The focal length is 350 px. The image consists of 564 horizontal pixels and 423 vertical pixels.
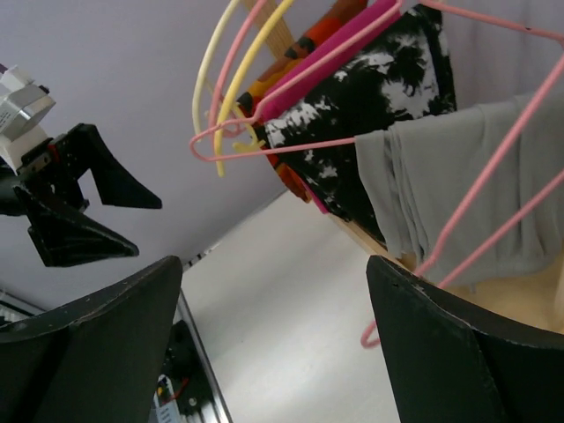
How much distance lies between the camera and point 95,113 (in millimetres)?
659

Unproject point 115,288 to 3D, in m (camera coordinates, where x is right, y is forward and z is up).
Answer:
(-0.049, 0.101, -0.022)

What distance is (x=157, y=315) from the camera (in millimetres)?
122

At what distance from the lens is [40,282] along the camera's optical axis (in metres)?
0.79

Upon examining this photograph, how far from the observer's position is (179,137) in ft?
2.50

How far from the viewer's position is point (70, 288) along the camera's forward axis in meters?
0.83

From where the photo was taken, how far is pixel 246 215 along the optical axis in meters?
0.94

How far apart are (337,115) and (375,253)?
1.036 ft

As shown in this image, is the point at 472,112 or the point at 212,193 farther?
the point at 212,193

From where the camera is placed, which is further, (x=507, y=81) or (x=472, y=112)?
(x=507, y=81)

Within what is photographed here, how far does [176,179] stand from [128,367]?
751 mm

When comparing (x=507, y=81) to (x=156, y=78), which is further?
(x=156, y=78)

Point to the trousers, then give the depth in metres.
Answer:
(459, 194), 0.352 metres

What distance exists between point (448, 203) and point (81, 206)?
0.41 meters

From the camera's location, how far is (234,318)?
0.72 meters

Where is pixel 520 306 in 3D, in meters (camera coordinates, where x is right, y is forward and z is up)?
(0.357, 0.511, -0.137)

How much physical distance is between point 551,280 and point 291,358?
0.43 metres

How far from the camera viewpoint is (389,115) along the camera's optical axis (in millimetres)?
413
